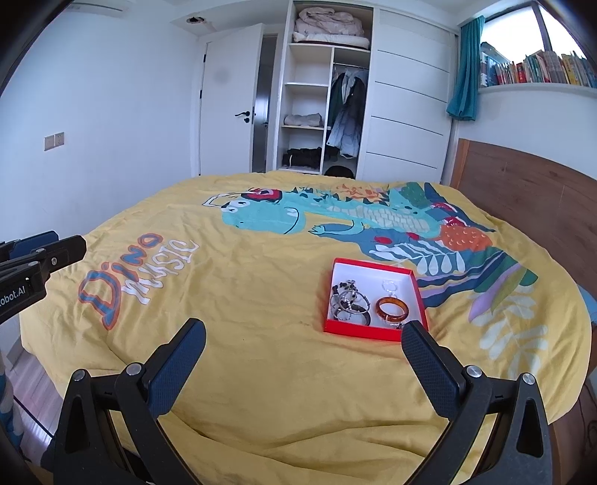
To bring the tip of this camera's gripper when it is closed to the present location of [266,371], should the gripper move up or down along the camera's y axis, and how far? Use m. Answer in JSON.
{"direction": "down", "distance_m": 0.146}

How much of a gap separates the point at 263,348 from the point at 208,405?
139 mm

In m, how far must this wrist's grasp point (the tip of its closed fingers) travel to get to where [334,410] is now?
0.245

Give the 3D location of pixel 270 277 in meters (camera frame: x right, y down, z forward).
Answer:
(-0.079, 0.055, 0.543)

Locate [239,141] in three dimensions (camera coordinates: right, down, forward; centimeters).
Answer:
(-60.7, -107.5, 194.0)

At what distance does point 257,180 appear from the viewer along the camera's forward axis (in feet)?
4.214

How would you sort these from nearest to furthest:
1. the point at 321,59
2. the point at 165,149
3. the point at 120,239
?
the point at 120,239
the point at 321,59
the point at 165,149

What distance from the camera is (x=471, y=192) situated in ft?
3.870

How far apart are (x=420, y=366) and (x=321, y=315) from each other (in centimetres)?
36.8

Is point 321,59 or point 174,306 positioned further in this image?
point 321,59

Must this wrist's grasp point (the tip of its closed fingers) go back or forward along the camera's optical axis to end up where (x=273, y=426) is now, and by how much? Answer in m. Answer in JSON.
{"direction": "forward", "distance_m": 0.122}

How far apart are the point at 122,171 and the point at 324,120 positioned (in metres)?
1.754

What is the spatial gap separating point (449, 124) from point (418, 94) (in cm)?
35.9

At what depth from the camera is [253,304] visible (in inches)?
18.03

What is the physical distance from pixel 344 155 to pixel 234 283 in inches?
61.37

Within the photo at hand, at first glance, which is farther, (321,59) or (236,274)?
(321,59)

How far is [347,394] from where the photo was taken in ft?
0.979

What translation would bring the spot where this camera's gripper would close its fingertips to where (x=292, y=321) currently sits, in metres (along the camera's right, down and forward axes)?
(-0.023, 0.090, 0.296)

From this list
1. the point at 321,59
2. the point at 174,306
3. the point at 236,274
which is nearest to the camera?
the point at 174,306

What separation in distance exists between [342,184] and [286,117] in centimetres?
93.4

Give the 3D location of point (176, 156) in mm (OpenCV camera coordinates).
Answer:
(-1370, -1050, 2042)

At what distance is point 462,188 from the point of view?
1293mm

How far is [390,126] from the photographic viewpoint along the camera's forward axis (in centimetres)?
149.0

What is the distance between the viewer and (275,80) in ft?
5.903

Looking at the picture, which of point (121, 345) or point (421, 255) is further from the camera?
point (421, 255)

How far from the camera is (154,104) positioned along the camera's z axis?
1454 mm

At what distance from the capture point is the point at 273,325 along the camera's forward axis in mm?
412
